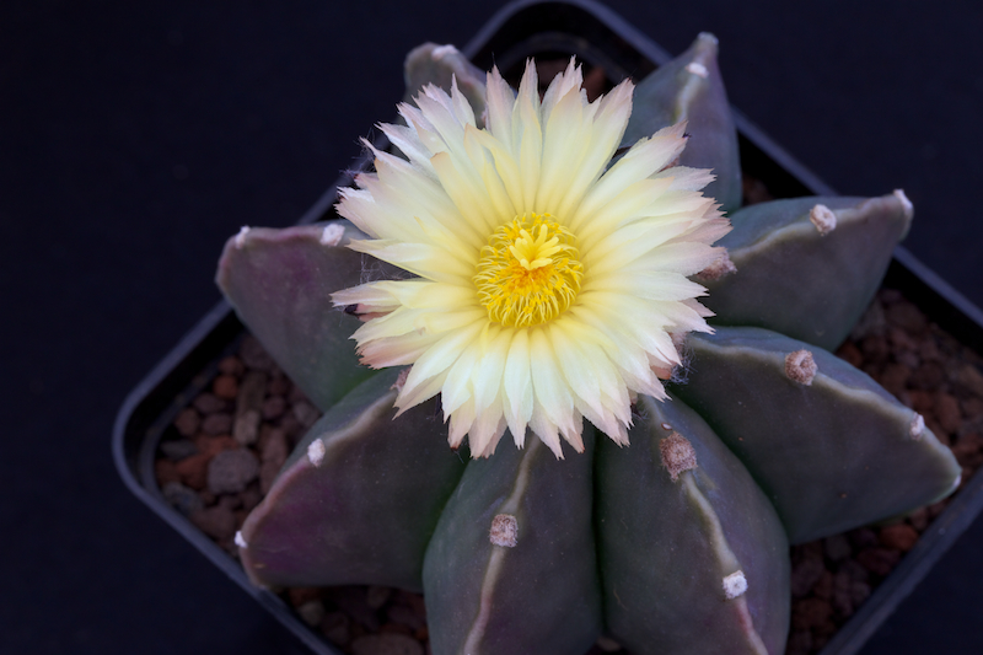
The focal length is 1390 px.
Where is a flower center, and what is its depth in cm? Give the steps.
Position in the image: (528, 272)
Endpoints: (499, 322), (557, 223)
Apparent size = sqrt((557 - 499)^2 + (322 - 223)^2) = 115 px
Physical size: about 1.5 cm
Depth = focal length * physical size / apparent size = 1390 * 1.5 / 115 = 18.1 cm
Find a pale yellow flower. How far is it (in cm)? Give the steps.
Position in the image: (532, 261)
Endpoints: (517, 441), (532, 65)
Apparent size = sqrt((532 - 517)^2 + (441 - 65)^2) = 376 px
Physical size: about 4.7 cm
Depth = focal length * physical size / apparent size = 1390 * 4.7 / 376 = 17.4 cm
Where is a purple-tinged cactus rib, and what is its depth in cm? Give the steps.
Position in the image: (814, 431)
Endpoints: (688, 350), (934, 500)
Apparent size = sqrt((934 - 688)^2 + (500 - 350)^2) = 288 px
Physical size: about 4.2 cm
Depth = focal length * physical size / apparent size = 1390 * 4.2 / 288 = 20.3 cm
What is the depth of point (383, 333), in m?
0.17
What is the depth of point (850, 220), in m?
0.21
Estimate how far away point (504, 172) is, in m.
0.18
